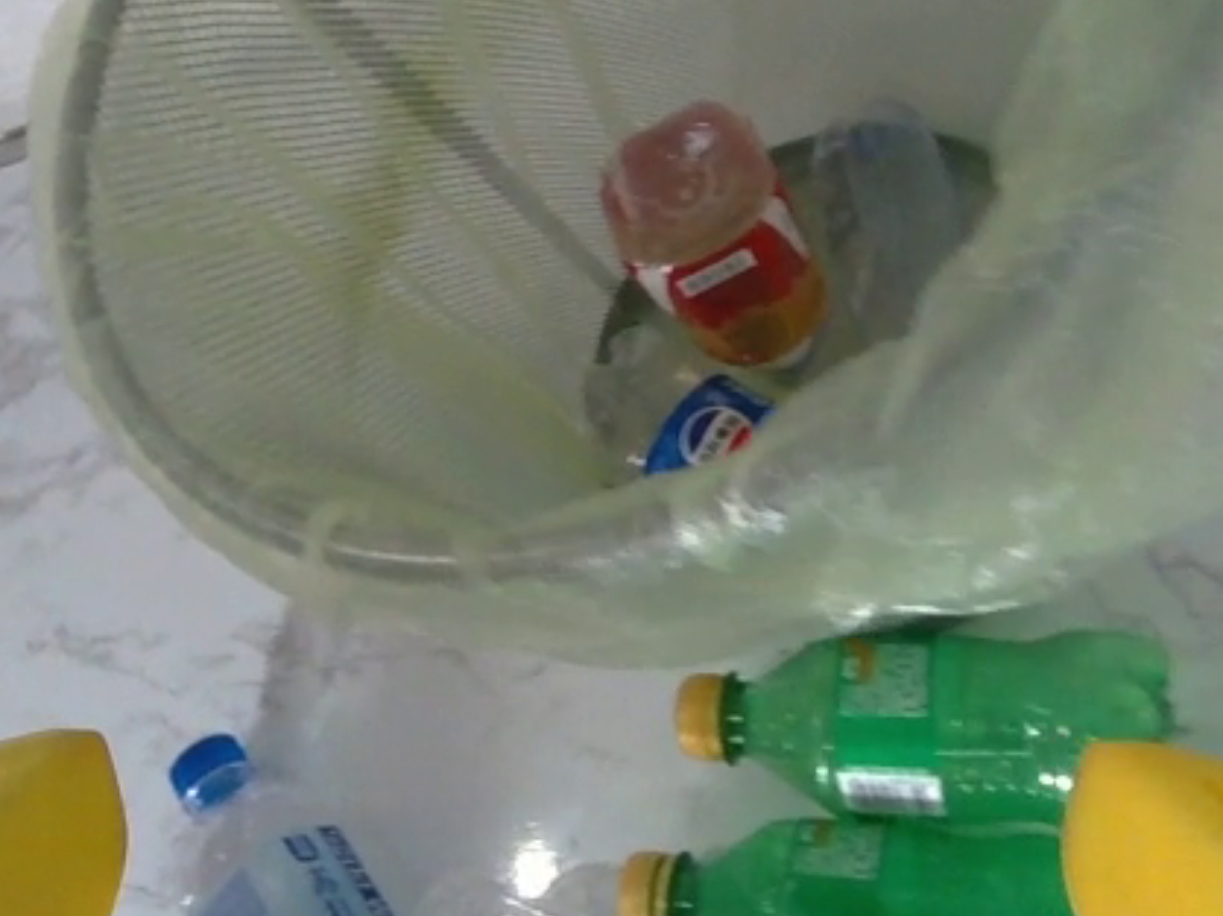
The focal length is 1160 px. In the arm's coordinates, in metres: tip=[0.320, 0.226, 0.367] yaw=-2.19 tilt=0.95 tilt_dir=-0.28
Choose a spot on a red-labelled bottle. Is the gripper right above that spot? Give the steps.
Red-labelled bottle: pixel (721, 244)
Going straight down, the gripper lands at: (1033, 876)
Gap right in the picture ≈ -0.057 m
Gap up in the picture ≈ 0.182 m
Picture right, in the arm's axes = (cos(yaw), sin(yaw)) = (cos(-2.19), sin(-2.19)) = (-0.580, -0.814)
Picture up, in the arm's axes = (-sin(yaw), cos(yaw)) = (0.814, -0.580)
Move = gap right × picture right + gap up × picture up = -0.057 × (-0.580, -0.814) + 0.182 × (0.814, -0.580) = (0.181, -0.059) m
Goal = tip + move = (0.320, 0.226) + (0.181, -0.059) = (0.501, 0.167) m
Distance to move = √(0.181² + (-0.059)²) = 0.190 m
Lined up (within 0.02 m)? 0.190 ≥ 0.02, so no
